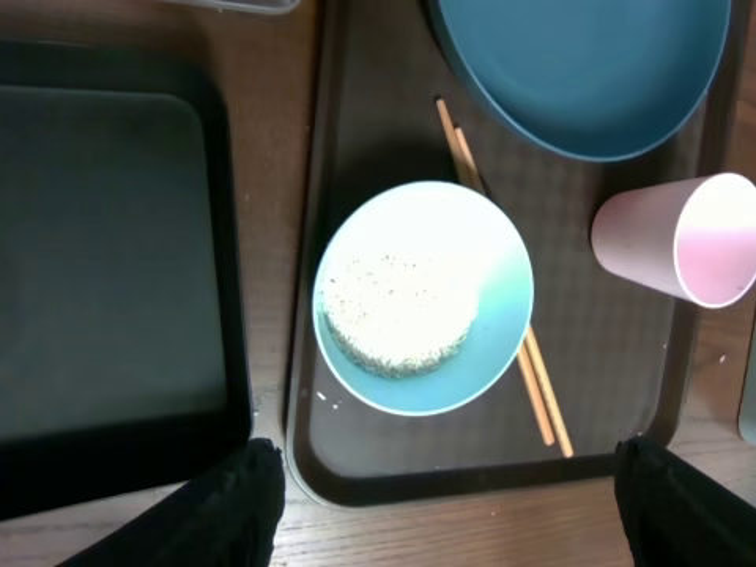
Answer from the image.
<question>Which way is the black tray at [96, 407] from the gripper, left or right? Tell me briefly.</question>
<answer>I'm going with left.</answer>
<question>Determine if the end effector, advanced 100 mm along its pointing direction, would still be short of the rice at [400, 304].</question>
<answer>yes</answer>
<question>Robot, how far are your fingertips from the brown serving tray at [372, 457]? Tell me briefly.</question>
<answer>I estimate 230 mm.</answer>
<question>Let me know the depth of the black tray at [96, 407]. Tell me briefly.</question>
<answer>About 245 mm.</answer>
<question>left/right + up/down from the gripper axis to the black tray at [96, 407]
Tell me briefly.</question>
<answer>Shift 168 mm to the left and 89 mm down.</answer>
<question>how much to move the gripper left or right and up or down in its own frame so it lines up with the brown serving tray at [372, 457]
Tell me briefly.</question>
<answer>It's 43 mm to the left and 158 mm down.</answer>
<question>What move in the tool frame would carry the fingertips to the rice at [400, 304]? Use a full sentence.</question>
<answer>Move 25 mm to the left, 66 mm down and 186 mm forward.</answer>
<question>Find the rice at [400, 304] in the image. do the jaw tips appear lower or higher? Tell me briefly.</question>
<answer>In the image, the jaw tips appear lower than the rice at [400, 304].</answer>
